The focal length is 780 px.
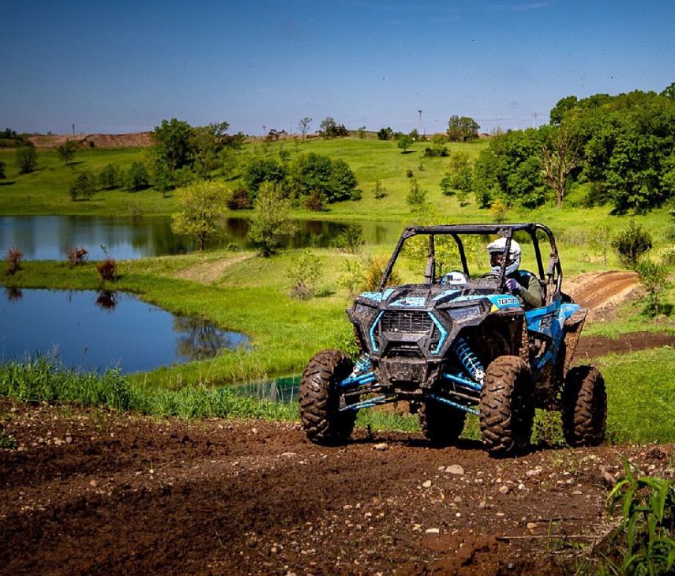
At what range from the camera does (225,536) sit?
6.57 m

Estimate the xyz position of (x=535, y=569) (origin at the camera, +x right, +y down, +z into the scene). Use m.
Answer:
(1.43, 2.03, 5.65)

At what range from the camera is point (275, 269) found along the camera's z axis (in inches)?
2186

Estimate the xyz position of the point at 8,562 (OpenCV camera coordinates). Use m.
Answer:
(-2.57, 2.15, 6.10)

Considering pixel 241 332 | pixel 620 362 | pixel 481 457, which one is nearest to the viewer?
pixel 481 457

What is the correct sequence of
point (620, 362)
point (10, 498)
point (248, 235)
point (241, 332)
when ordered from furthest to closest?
1. point (248, 235)
2. point (241, 332)
3. point (620, 362)
4. point (10, 498)

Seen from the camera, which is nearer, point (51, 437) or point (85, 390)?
point (51, 437)

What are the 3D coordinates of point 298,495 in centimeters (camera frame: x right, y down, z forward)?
(-39, 204, 767)

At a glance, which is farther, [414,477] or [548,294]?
[548,294]

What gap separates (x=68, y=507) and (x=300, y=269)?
38697 mm

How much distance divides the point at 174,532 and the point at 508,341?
16.6 ft

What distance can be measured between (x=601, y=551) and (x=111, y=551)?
148 inches

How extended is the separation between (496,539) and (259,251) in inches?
2202

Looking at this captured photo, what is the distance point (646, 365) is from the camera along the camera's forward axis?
21.5 metres

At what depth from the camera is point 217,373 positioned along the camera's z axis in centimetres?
2916

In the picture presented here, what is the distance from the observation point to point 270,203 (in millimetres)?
64098

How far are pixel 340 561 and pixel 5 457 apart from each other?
4.66 m

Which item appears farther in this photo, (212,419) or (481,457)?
(212,419)

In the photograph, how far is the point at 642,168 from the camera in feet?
246

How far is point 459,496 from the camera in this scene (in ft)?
25.0

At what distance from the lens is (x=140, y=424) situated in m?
10.9

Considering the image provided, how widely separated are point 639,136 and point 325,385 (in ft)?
240

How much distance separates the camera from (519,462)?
28.8 feet
